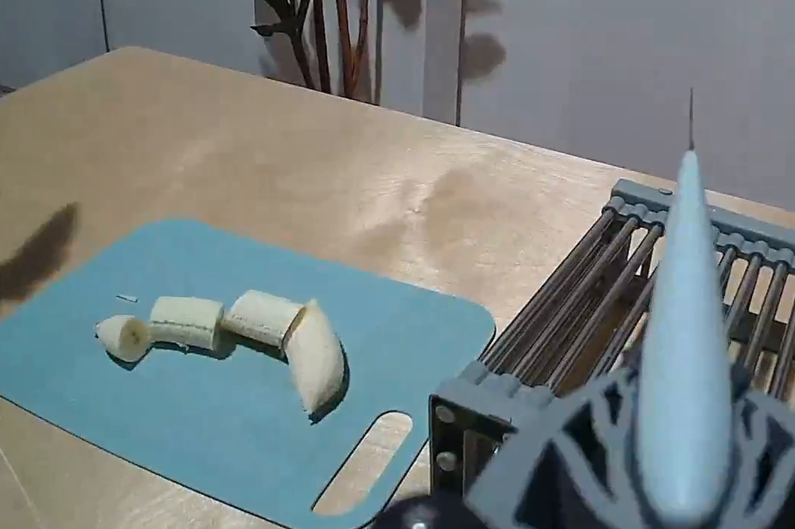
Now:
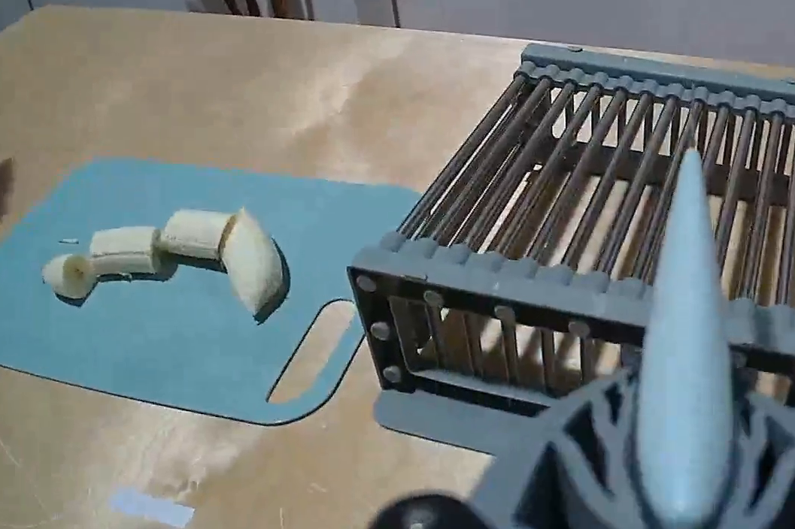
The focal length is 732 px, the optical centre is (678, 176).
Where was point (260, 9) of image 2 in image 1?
[331, 79]
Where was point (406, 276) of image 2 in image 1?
[490, 415]
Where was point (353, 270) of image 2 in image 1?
[435, 399]
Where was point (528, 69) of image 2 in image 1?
[618, 205]
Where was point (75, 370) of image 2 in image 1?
[117, 439]
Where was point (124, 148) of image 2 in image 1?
[196, 211]
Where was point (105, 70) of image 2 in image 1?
[187, 125]
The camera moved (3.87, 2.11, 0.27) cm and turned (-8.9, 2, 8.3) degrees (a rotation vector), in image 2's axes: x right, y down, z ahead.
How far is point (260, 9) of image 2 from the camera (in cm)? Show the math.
Match in image 1: (331, 79)
Lens distortion: too large to triangulate
Estimated depth ≈ 166.5 cm
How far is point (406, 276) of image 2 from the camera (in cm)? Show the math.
Match in image 1: (490, 415)
Lens distortion: small
Corrected for the turn = (490, 415) rotated by (8.9, -2, -8.3) degrees = (498, 321)
Parallax in x = 498 − 406 = 92 px
Pixels from centre = 498 − 678 = -180 px
Depth = (focal length × move right − pixels from centre × move ahead) / parallax = (732 × 3.87 − (-180) × 0.27) / 92 = (2832.84 − (-48.6)) / 92 = 2881.44 / 92 = 31.3 cm
